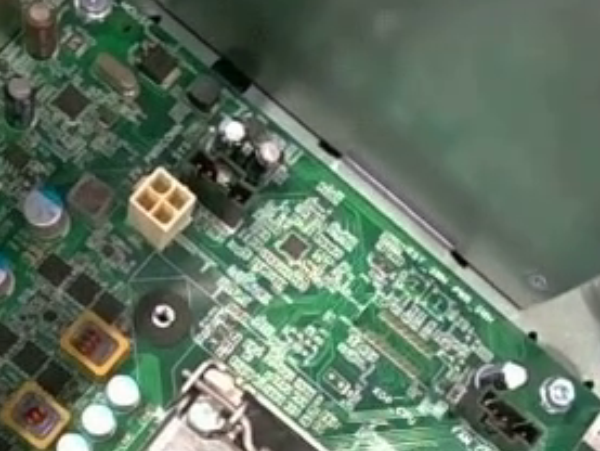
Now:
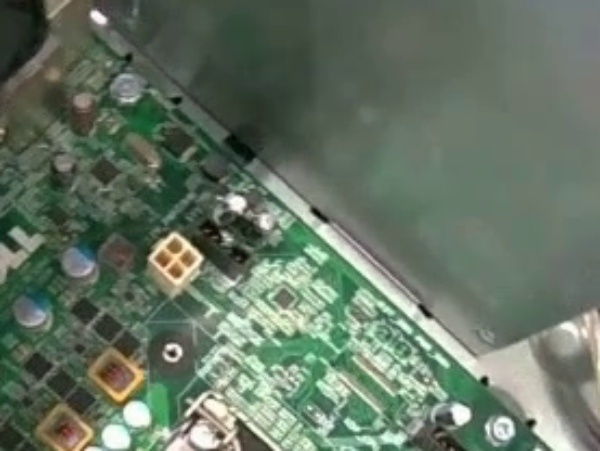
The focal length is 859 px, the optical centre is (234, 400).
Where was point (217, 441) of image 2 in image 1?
[222, 420]
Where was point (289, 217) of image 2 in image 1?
[295, 150]
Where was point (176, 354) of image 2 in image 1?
[167, 318]
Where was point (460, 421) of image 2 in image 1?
[513, 384]
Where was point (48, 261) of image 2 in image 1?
[7, 211]
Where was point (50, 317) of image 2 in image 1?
[12, 278]
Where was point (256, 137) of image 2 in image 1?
[250, 60]
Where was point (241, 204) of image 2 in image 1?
[239, 133]
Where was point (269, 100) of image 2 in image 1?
[268, 3]
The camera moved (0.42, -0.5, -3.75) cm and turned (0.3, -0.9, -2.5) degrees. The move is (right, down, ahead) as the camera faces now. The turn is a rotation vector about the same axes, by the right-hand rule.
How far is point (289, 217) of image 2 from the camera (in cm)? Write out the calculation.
Same point in image 1: (295, 150)
Lens distortion: small
Corrected for the turn = (295, 150) rotated by (-0.3, 0.9, 2.5) degrees = (319, 158)
Parallax in y = 158 - 217 = -59 px
Pixels from centre = 158 - 400 = -242 px
Depth = (focal length × move down - pixels from centre × move ahead) / parallax = (859 × (-0.5) - (-242) × (-3.75)) / (-59) = (-429.5 - 907.5) / (-59) = -1337 / (-59) = 22.7 cm
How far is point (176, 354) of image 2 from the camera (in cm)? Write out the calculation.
Same point in image 1: (167, 318)
Lens distortion: small
Corrected for the turn = (167, 318) rotated by (-0.3, 0.9, 2.5) degrees = (184, 320)
Parallax in y = 320 - 354 = -34 px
Pixels from centre = 320 - 400 = -80 px
Depth = (focal length × move down - pixels from centre × move ahead) / parallax = (859 × (-0.5) - (-80) × (-3.75)) / (-34) = (-429.5 - 300) / (-34) = -729.5 / (-34) = 21.5 cm
